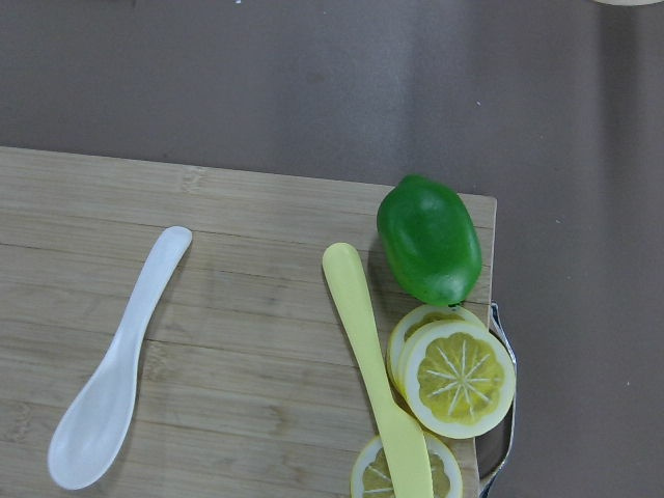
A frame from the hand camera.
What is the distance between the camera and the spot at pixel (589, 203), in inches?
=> 11.9 in, roughly.
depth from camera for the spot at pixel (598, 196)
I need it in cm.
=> 30.2 cm.
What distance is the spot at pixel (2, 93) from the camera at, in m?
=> Approximately 0.334 m.
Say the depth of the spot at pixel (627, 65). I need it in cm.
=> The spot at pixel (627, 65) sits about 32.0 cm away.
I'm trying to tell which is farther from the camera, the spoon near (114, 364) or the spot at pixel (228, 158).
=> The spot at pixel (228, 158) is the farther one.
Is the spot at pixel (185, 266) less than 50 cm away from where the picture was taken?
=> Yes
